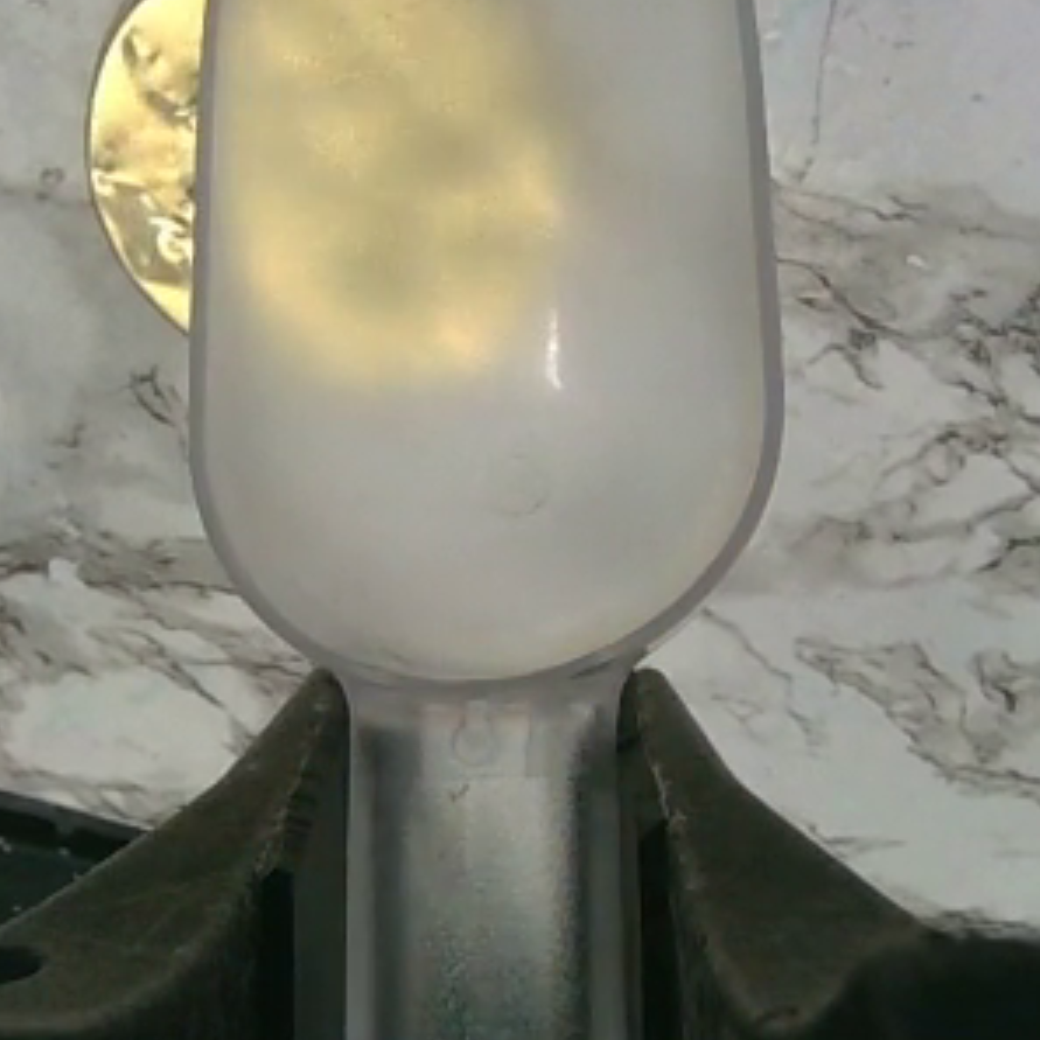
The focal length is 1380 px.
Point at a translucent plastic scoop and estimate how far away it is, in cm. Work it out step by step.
Pixel: (488, 313)
Edges: (204, 509), (758, 509)
Size in the image = 758 - 204 = 554 px
True size ≈ 5.3 cm
Depth = focal length * true size / size in the image = 1380 * 5.3 / 554 = 13.2 cm
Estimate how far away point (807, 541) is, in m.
0.293
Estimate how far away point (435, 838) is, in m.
0.126
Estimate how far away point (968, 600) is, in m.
0.303
